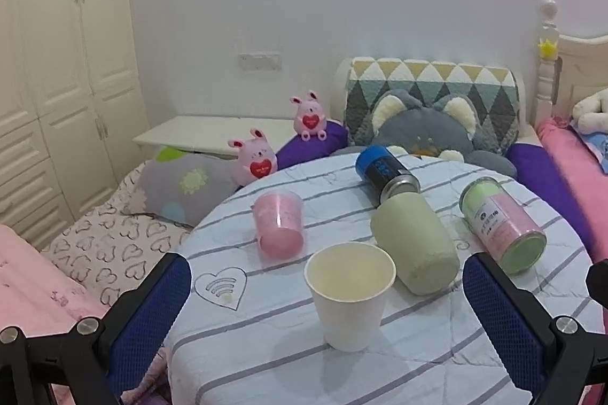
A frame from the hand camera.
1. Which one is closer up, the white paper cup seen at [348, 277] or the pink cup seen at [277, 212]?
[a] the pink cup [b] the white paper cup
b
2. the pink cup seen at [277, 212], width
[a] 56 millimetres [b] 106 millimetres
a
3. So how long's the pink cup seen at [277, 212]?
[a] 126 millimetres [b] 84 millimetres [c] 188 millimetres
b
